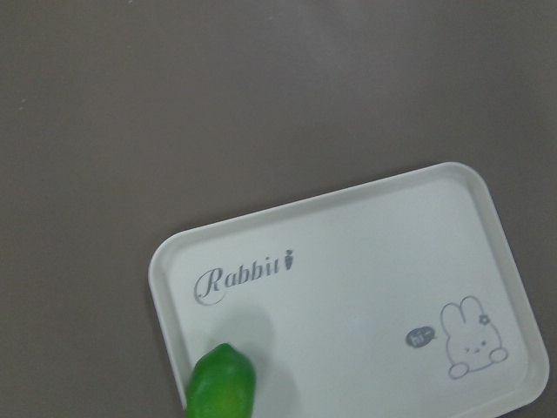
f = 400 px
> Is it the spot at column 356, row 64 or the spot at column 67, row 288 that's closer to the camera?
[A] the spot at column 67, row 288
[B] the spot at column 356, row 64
[A]
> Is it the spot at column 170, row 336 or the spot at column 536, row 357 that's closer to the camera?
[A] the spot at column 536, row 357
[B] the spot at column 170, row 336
[B]
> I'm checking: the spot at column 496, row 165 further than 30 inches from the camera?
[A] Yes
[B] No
[B]
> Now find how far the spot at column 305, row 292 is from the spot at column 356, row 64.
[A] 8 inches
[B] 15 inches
[A]
